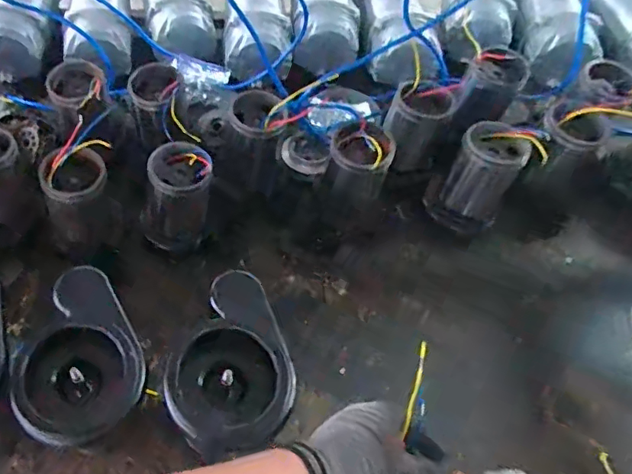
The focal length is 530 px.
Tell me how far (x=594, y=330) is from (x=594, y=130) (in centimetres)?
30.7

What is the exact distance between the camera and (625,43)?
1174 mm

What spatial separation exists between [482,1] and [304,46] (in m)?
0.366

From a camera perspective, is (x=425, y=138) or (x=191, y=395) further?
(x=425, y=138)

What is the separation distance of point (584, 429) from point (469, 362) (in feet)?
0.526

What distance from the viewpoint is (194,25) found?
39.13 inches

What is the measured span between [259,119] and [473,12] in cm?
54.3

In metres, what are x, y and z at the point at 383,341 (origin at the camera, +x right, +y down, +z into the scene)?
(0.089, 0.153, 0.805)

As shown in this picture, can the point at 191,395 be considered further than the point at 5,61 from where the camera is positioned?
No

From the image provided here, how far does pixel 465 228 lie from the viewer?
0.927 metres

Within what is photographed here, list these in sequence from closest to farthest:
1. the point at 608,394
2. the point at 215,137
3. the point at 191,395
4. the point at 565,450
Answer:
the point at 191,395, the point at 565,450, the point at 608,394, the point at 215,137

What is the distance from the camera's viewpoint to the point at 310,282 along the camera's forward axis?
0.821 metres

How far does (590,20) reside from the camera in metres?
1.135

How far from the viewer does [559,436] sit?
0.776 meters

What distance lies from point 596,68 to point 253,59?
22.62 inches

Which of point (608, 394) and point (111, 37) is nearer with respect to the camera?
point (608, 394)

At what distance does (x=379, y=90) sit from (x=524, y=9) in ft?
1.284

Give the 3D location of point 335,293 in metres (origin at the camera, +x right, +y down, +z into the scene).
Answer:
(0.022, 0.087, 0.828)

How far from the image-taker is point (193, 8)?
0.996 meters

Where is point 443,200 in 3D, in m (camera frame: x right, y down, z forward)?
(0.191, -0.057, 0.900)

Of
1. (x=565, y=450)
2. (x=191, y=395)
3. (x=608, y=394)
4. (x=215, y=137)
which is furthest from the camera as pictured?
(x=215, y=137)

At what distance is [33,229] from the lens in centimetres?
68.4

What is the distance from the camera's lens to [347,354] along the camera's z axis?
0.795m
